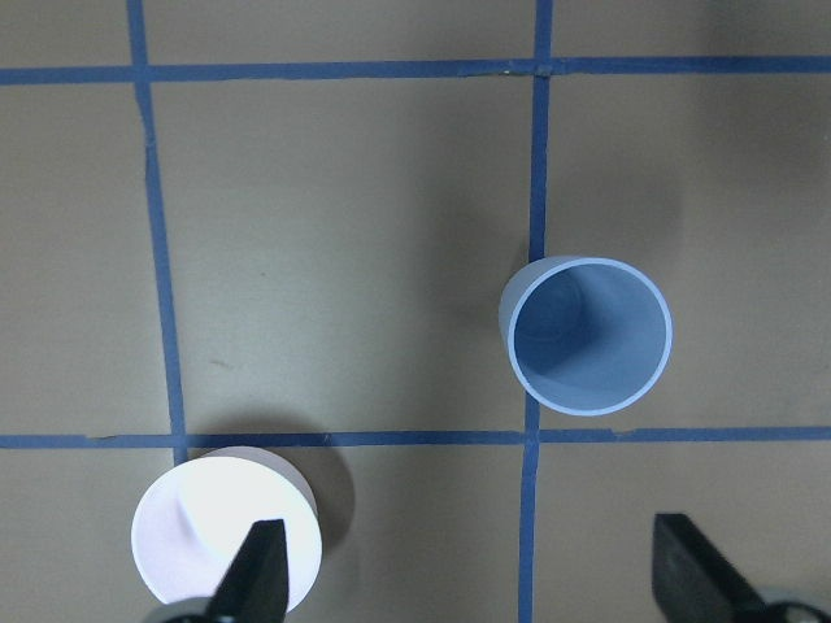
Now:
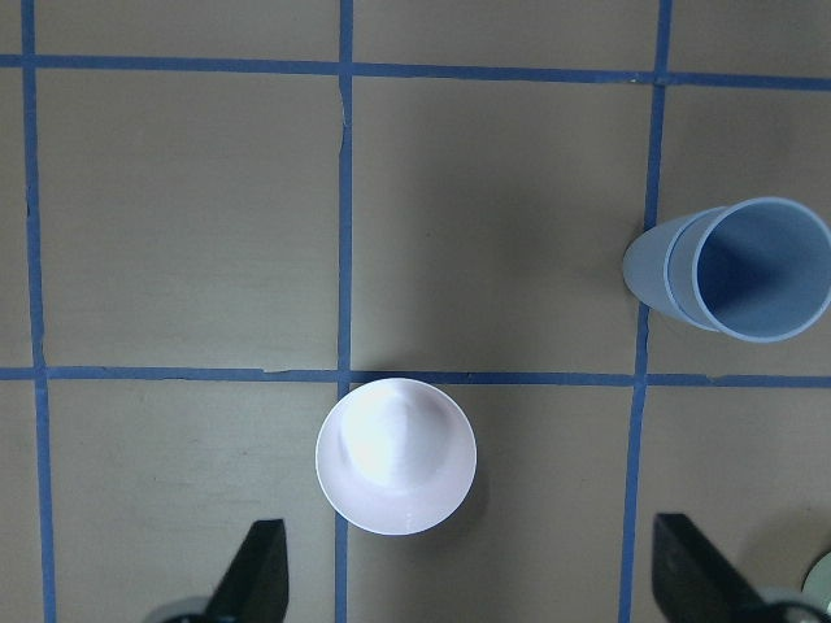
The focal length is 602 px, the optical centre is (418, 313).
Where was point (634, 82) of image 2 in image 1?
[508, 73]
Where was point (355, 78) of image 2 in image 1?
[154, 85]
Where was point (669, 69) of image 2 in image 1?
[553, 54]
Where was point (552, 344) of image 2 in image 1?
[422, 399]
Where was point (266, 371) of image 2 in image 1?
[90, 437]
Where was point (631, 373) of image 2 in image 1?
[521, 429]
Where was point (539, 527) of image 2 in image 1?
[419, 602]
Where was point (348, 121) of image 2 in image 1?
[152, 139]
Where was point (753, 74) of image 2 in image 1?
[665, 55]
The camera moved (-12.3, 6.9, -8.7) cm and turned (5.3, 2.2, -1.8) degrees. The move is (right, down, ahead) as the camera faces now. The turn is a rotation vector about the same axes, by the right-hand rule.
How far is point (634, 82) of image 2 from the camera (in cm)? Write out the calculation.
Match in image 1: (508, 73)
Lens distortion: small
With the camera's turn undone = (508, 73) rotated by (-5.3, -2.2, 1.8) degrees = (488, 139)
Parallax in x = 488 - 634 = -146 px
Pixels from centre = 488 - 418 = 70 px
Depth = (focal length × move right - pixels from centre × move ahead) / parallax = (602 × (-12.3) - 70 × (-8.7)) / (-146) = (-7404.6 - (-609)) / (-146) = -6795.6 / (-146) = 46.5 cm
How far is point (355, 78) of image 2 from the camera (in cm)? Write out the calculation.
Match in image 1: (154, 85)
Lens distortion: small
With the camera's turn undone = (154, 85) rotated by (-5.3, -2.2, 1.8) degrees = (141, 135)
Parallax in x = 141 - 355 = -214 px
Pixels from centre = 141 - 418 = -277 px
Depth = (focal length × move right - pixels from centre × move ahead) / parallax = (602 × (-12.3) - (-277) × (-8.7)) / (-214) = (-7404.6 - 2409.9) / (-214) = -9814.5 / (-214) = 45.9 cm
